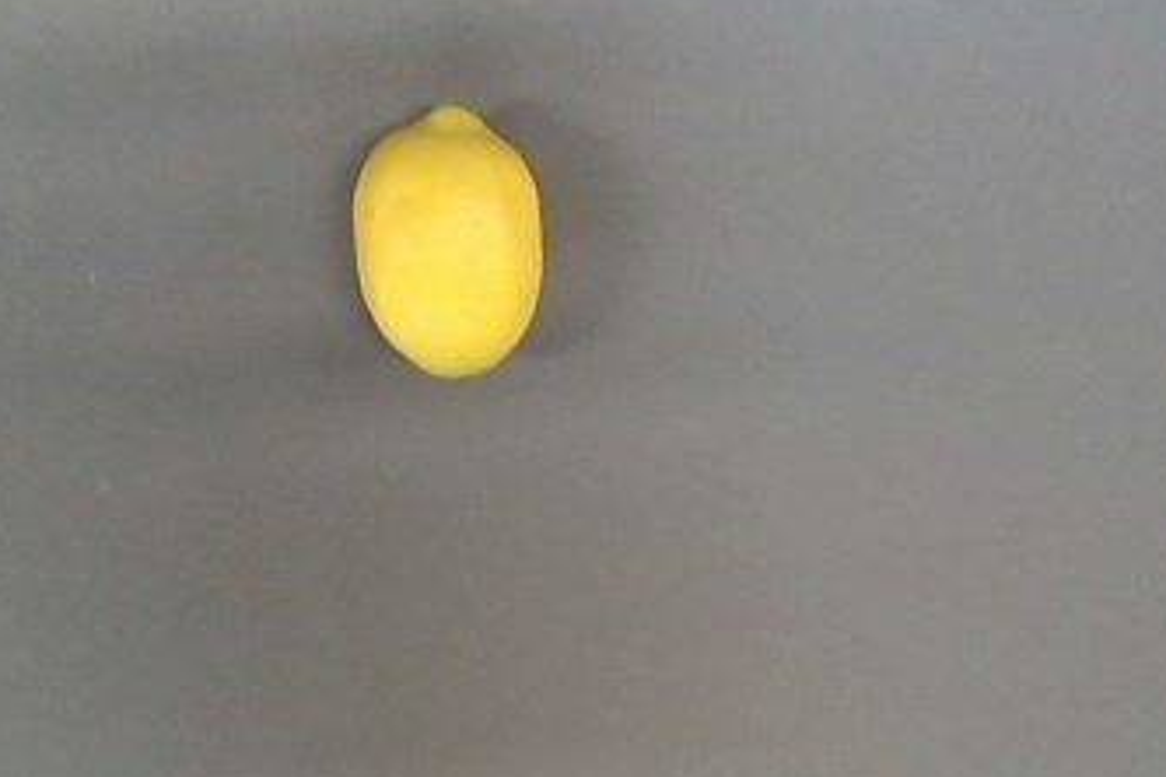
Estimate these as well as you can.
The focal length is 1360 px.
[request] Let's figure out how wide the lemon seen at (x=446, y=225) is.
[a] 6.0 cm
[b] 13.1 cm
[reply] a
[request] distance from camera to the lemon seen at (x=446, y=225)?
[a] 25.1 cm
[b] 73.9 cm
[c] 43.1 cm
[reply] c
[request] longest dimension the lemon seen at (x=446, y=225)
[a] 5.1 cm
[b] 8.9 cm
[reply] b
